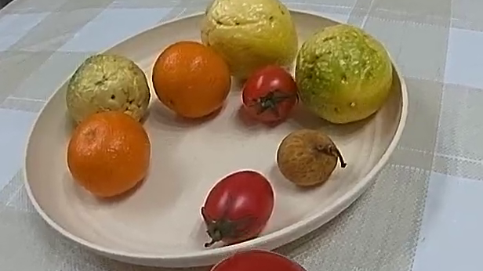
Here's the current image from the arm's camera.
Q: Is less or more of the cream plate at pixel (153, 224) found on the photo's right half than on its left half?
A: less
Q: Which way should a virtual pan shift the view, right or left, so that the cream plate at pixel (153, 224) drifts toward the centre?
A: left
